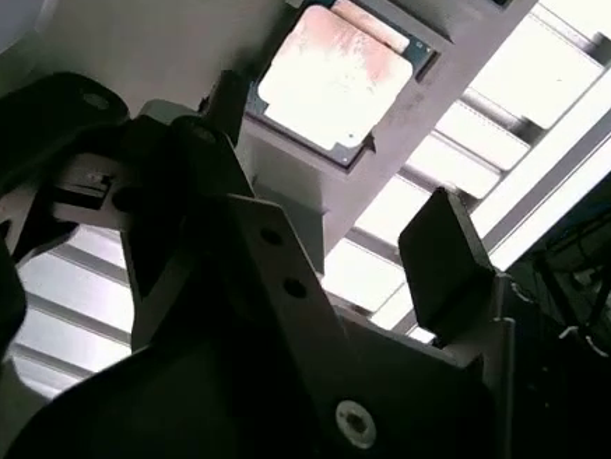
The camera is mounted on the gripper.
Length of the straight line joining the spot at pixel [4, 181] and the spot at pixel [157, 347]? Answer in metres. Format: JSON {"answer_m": 0.033}
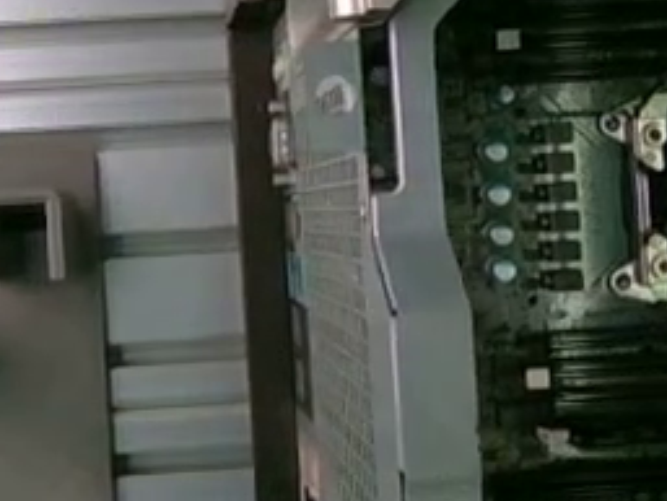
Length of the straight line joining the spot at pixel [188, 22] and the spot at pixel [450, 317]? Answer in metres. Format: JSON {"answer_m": 0.199}
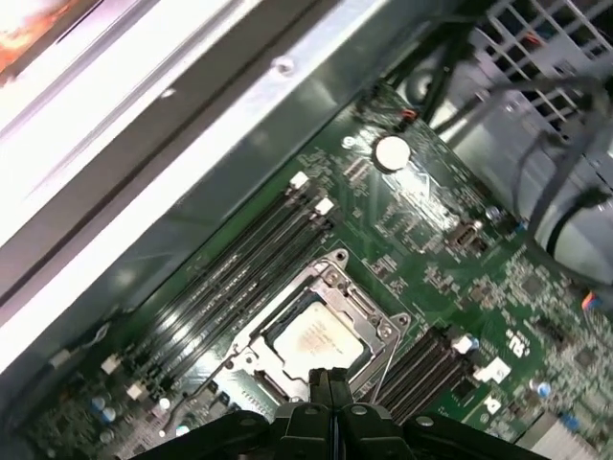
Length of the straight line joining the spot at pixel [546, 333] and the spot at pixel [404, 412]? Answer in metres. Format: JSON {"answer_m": 0.104}
